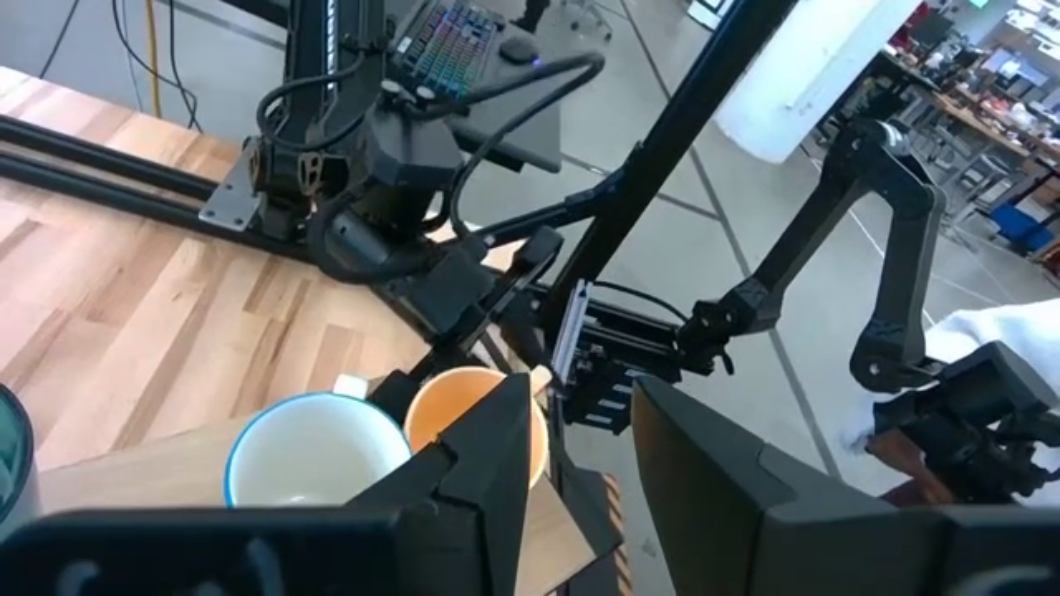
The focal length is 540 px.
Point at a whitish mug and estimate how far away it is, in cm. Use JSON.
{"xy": [315, 472], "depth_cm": 29.3}
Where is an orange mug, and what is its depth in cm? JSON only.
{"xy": [444, 398], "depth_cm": 33.1}
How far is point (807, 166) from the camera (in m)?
5.164
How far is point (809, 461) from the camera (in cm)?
224.2
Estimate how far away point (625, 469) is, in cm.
178.4
